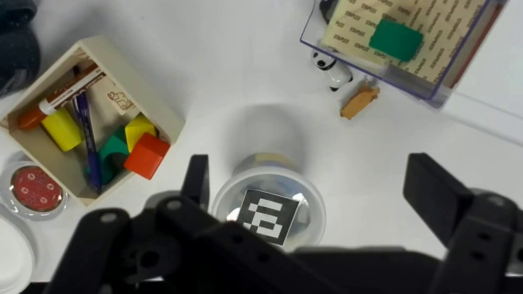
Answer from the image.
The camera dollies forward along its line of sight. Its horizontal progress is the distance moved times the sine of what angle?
Approx. 26 deg.

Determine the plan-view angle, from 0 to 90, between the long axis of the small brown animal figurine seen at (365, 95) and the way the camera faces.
Approx. 47 deg.

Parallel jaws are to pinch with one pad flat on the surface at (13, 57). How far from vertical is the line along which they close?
Approx. 86 deg.

